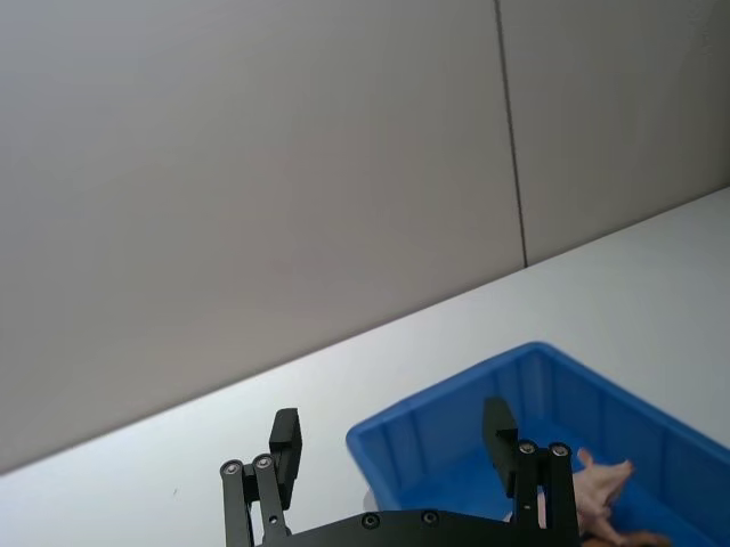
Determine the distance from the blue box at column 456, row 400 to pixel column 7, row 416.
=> 45.2 cm.
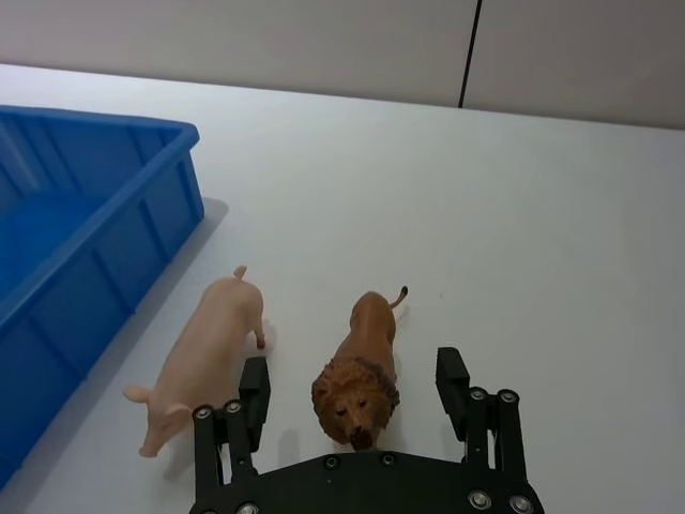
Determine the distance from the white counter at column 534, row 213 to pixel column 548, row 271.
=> 6.5 cm.
